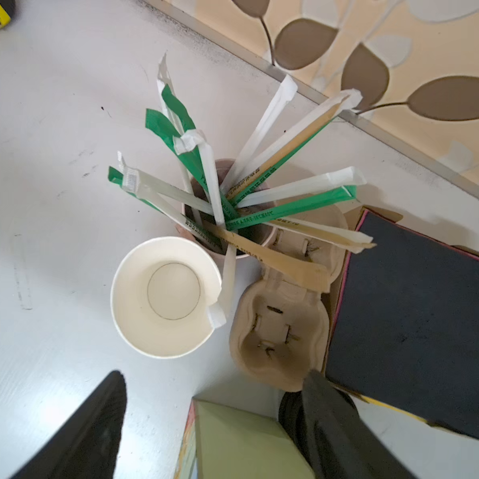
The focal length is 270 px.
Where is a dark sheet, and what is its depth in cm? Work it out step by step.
Location: (414, 350)
Edges: (397, 407), (451, 247)
Apparent span = √((451 − 397)² + (407 − 247)²) = 169 px
Real span ≈ 20.0 cm
Distance from the camera = focal length × real span / apparent span = 270 × 20.0 / 169 = 32.0 cm
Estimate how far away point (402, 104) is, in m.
0.40
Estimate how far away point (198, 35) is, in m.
0.43
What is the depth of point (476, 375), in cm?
31.9
